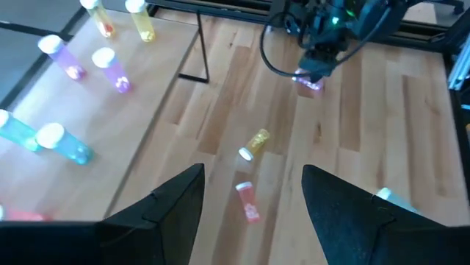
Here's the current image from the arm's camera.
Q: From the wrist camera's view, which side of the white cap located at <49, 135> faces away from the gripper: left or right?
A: left
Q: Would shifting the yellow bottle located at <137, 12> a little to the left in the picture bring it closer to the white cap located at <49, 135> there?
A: yes
